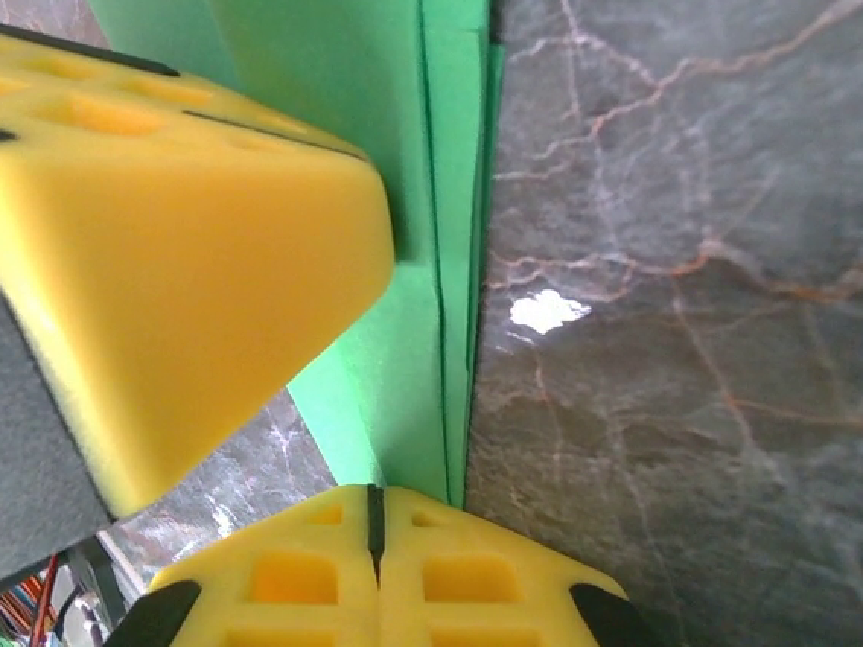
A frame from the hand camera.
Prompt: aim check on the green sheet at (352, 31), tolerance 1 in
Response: no

